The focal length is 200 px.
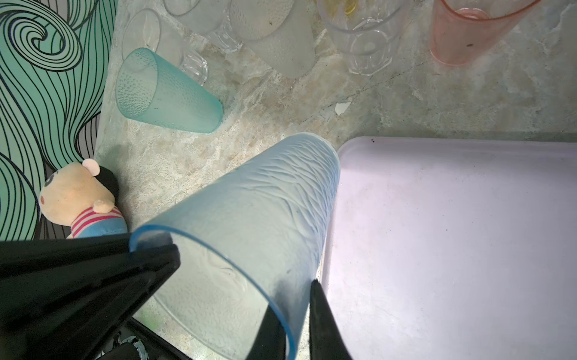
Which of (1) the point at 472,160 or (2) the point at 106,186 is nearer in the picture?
(1) the point at 472,160

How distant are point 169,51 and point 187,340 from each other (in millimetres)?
418

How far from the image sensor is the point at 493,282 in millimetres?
194

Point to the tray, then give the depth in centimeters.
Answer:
(453,233), 20.8 centimeters

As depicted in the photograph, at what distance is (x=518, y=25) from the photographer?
0.658 ft

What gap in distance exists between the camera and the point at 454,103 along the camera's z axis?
0.709 feet

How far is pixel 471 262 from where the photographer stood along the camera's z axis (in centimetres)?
20.1

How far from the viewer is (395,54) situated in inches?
9.48

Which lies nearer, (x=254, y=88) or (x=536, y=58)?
(x=536, y=58)

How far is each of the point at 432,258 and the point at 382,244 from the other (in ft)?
0.163

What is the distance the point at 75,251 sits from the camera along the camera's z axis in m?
0.079

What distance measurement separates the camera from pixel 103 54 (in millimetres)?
499

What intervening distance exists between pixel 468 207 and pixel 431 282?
81mm

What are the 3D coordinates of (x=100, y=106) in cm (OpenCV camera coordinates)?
(-49.1, -16.7, 50.8)

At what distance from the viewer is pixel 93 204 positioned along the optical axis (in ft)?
1.179

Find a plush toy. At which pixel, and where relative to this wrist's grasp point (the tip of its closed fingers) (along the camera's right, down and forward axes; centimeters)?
(81,199), offset (-37.1, -1.4, 25.7)

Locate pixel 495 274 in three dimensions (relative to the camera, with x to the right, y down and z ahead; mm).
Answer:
(190, 88, 194)

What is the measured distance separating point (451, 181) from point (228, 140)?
0.299 m

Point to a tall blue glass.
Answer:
(268,205)
